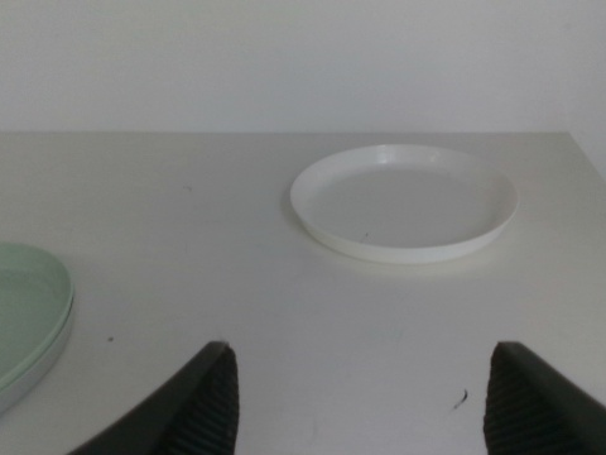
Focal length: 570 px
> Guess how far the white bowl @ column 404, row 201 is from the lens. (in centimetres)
The depth is 49 cm.
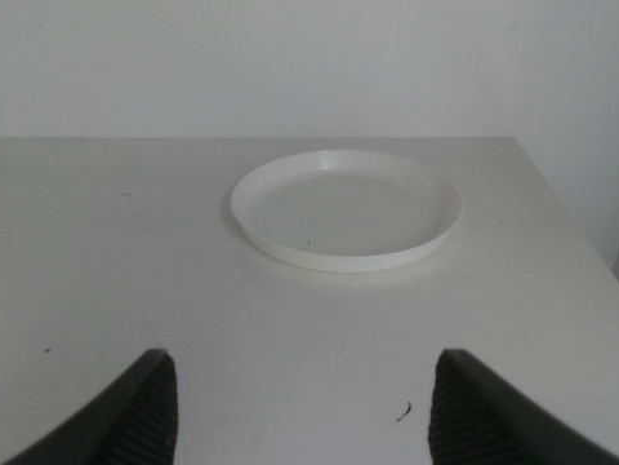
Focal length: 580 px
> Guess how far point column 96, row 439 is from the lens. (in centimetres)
The depth is 8 cm.
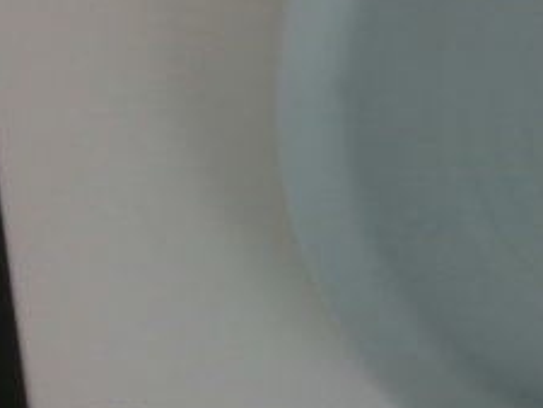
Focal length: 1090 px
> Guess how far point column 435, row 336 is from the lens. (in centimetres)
The depth is 26 cm.
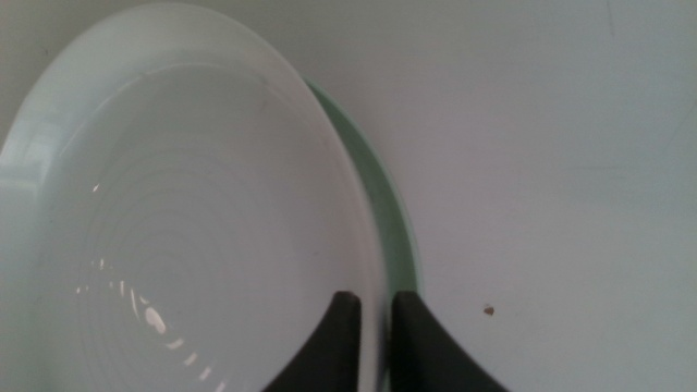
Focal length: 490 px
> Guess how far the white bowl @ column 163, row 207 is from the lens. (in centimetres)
The depth is 19 cm.
